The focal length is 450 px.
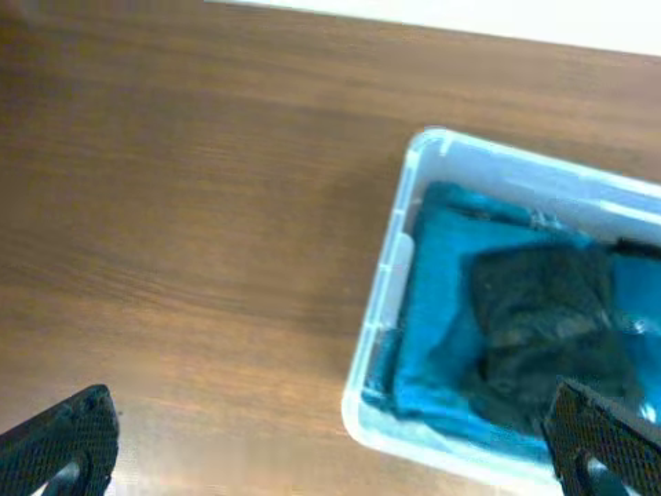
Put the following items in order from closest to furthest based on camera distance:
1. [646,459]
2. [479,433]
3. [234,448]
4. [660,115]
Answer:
[646,459], [479,433], [234,448], [660,115]

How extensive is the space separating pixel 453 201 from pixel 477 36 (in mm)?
286

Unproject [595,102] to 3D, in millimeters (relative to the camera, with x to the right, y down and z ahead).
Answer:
(337, -185, 558)

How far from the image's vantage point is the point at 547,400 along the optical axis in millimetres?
345

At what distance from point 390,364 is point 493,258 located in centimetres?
13.4

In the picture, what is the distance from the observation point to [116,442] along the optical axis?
0.098 meters

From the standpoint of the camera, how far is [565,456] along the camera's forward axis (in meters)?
0.089

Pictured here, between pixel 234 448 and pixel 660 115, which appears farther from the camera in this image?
pixel 660 115

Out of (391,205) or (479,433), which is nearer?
(479,433)

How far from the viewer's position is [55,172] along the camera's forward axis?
21.74 inches

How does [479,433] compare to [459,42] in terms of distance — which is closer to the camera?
[479,433]

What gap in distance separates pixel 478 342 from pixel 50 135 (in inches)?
22.10

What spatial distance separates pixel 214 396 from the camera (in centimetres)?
47.9

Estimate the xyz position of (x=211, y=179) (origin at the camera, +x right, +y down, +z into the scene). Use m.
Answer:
(-0.144, -0.082, 0.544)

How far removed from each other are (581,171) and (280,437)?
15.44 inches

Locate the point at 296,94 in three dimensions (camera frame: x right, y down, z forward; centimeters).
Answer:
(-4.3, -19.6, 57.1)

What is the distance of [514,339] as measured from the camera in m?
0.363

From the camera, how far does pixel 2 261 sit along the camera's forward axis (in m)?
0.525

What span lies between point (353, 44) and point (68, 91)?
0.376 m

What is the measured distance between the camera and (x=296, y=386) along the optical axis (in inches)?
18.89

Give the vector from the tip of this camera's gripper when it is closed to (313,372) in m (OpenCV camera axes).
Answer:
(-0.019, 0.100, 0.388)

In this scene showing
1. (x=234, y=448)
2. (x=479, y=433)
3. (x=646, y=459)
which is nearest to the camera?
(x=646, y=459)

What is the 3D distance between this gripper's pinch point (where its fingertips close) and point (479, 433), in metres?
0.321

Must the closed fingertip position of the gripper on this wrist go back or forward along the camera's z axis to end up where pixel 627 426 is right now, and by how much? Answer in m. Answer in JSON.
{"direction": "back", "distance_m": 0.024}

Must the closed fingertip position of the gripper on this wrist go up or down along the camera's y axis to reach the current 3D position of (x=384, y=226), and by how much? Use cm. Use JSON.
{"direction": "up", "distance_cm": 5.9}

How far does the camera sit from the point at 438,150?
0.417 meters

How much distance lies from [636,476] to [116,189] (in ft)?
1.889
